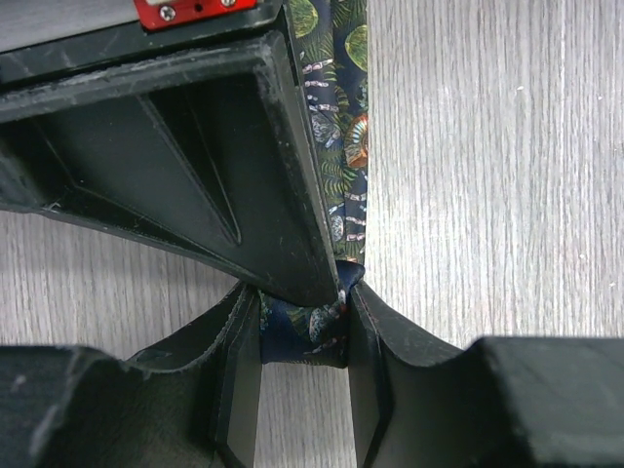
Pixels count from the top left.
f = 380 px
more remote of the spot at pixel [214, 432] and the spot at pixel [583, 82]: The spot at pixel [583, 82]
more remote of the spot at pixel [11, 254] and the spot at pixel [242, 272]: The spot at pixel [11, 254]
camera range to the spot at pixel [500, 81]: 15.4cm
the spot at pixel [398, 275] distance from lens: 15.5cm
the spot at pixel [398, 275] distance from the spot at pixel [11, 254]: 15.0cm
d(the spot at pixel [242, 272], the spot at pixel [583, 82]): 15.9cm
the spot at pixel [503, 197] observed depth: 15.6cm
